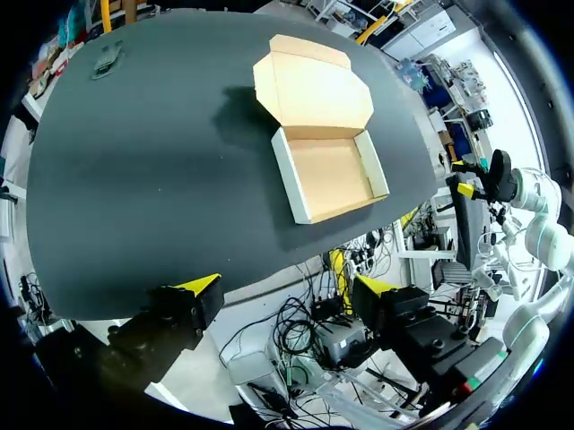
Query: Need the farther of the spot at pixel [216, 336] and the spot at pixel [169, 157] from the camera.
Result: the spot at pixel [216, 336]
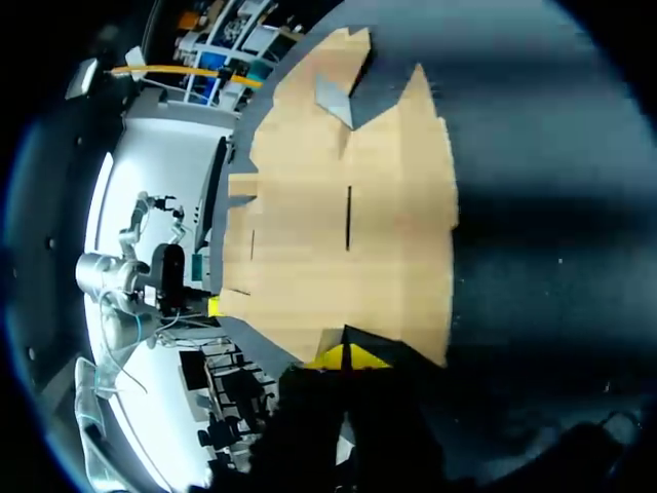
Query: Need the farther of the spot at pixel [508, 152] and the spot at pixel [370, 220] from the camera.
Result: the spot at pixel [370, 220]
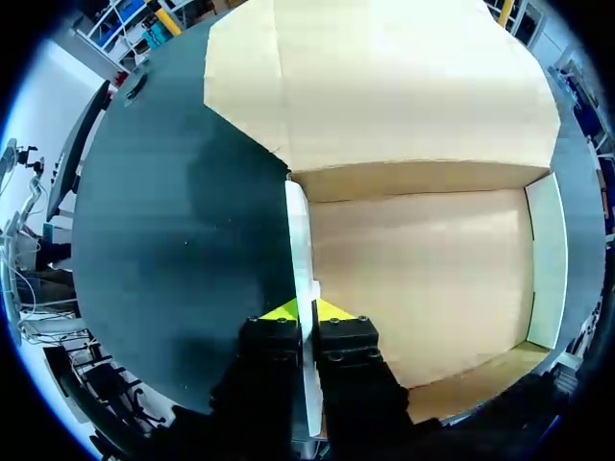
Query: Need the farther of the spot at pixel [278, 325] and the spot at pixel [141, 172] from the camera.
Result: the spot at pixel [141, 172]
